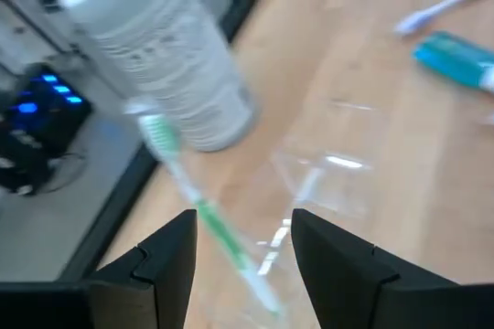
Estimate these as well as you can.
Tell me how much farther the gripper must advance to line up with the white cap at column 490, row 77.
About 0.16 meters
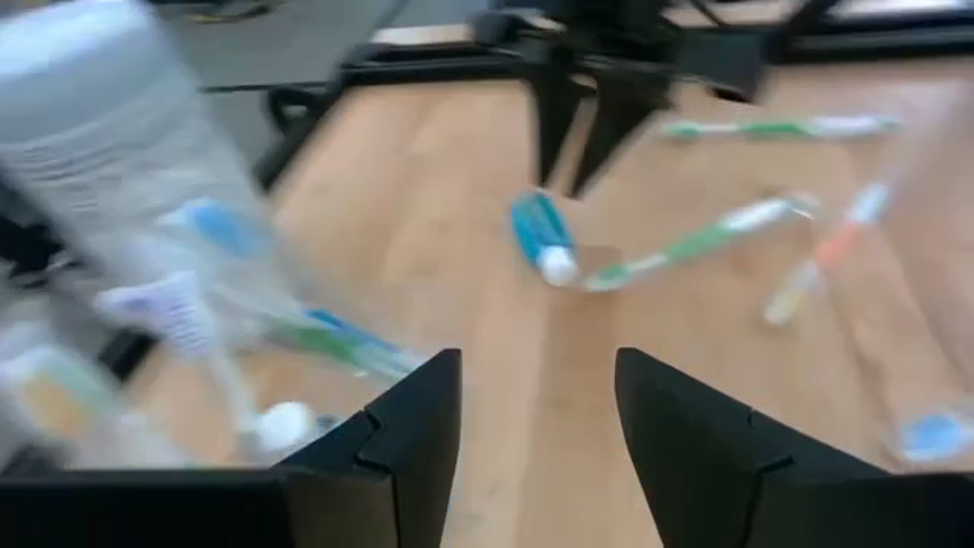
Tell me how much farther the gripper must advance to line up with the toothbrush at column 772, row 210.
About 0.27 meters
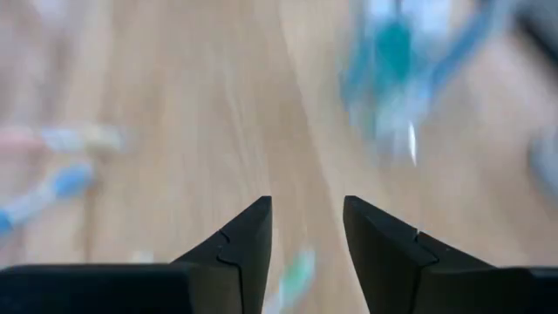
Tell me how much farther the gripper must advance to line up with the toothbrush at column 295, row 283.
About 0.06 meters
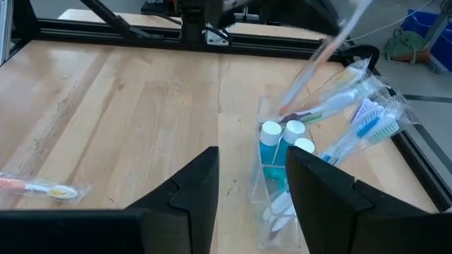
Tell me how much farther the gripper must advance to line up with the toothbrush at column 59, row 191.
About 0.16 meters
